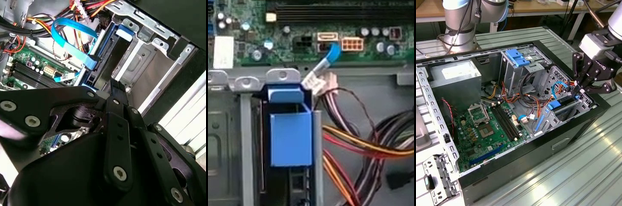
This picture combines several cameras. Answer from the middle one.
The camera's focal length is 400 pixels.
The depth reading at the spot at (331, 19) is 34.0 cm.
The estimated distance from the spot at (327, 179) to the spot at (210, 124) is 11.4 cm.
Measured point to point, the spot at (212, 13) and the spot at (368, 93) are 15.4 cm apart.
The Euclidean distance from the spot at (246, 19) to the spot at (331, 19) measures 7.1 cm.
